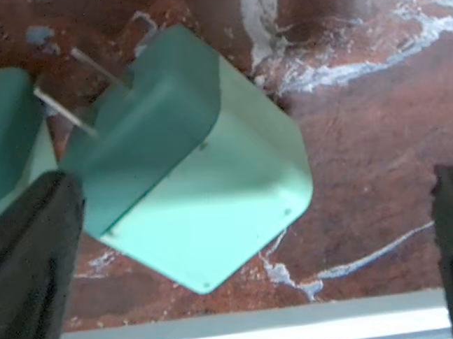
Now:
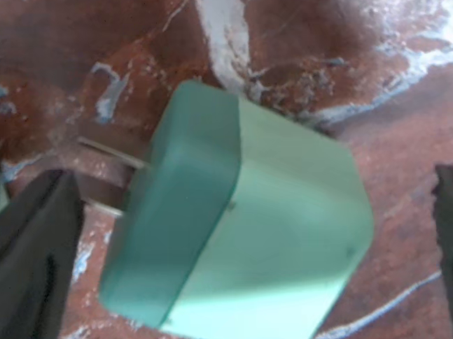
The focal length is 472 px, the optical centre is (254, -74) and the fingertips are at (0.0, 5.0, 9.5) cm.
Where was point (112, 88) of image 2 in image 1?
[149, 35]
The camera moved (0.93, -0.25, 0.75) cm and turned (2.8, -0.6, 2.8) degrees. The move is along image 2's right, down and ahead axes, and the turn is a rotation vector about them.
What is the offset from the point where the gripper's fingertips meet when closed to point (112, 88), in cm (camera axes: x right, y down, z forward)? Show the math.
Same point in image 1: (149, 35)
Lens distortion: small
Without the rotation = (149, 35) rotated by (-2.8, 0.6, -2.8) degrees = (159, 64)
Disparity in x = 159 - 112 = 47 px
Pixels from centre = 159 - 254 = -95 px
Depth = (focal length · move right - pixels from centre · move ahead) / disparity = (472 · 0.93 - (-95) · 0.75) / 47 = (438.96 - (-71.25)) / 47 = 510.21 / 47 = 10.9 cm
Right of the camera ≈ -3.3 cm
Down from the camera ≈ 3.5 cm
Offset = (right, down, depth) - fingertips = (-3.3, 3.5, 10.9) - (0.0, 5.0, 9.5) = (-3.3, -1.5, 1.4) cm
Between the fingers? no
